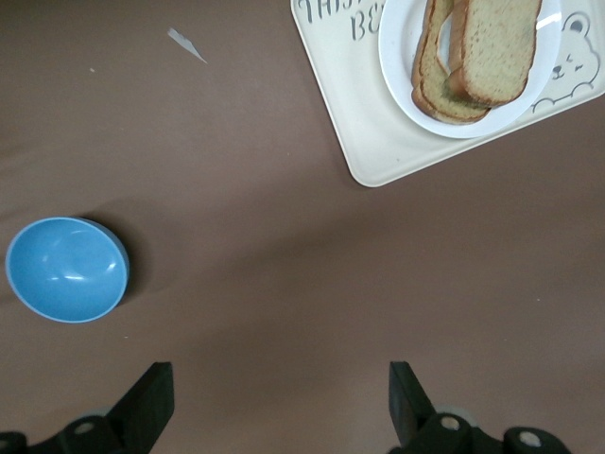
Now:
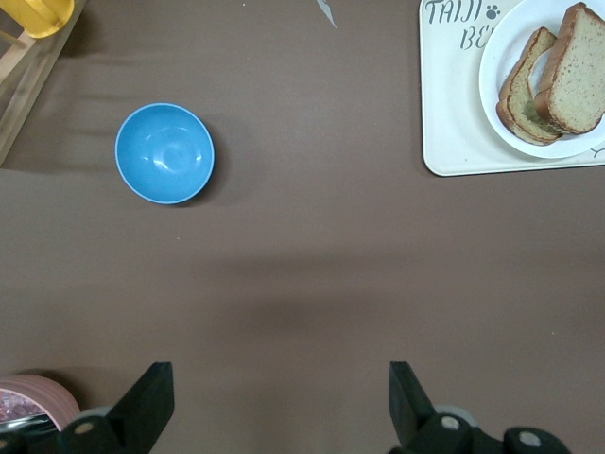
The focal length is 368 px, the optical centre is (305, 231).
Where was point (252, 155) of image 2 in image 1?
[168, 231]
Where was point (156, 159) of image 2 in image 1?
[66, 274]
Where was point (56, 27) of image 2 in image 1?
out of view
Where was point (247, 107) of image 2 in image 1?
[142, 183]
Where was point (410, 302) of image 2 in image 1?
[386, 320]
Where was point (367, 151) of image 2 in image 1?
[289, 187]
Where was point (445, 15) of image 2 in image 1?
[324, 8]
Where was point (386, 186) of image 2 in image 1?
[321, 216]
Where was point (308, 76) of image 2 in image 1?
[196, 127]
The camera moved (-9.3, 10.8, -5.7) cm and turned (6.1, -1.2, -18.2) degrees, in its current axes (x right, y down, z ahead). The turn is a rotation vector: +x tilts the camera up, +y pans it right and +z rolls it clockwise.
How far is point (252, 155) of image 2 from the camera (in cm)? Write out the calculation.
Same point in image 1: (168, 231)
Lens distortion: small
Corrected for the turn = (168, 231) rotated by (-6.1, 1.2, 18.2) degrees = (177, 228)
Shift in x = 177 - 252 = -75 px
Pixels from centre = 177 - 305 = -128 px
Depth = (focal length * move right - pixels from centre * move ahead) / shift = (368 * (-9.3) - (-128) * (-5.7)) / (-75) = (-3422.4 - 729.6) / (-75) = -4152 / (-75) = 55.4 cm
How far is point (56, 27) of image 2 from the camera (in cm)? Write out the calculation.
Same point in image 1: out of view, so can't triangulate
Depth ~ 45.8 cm
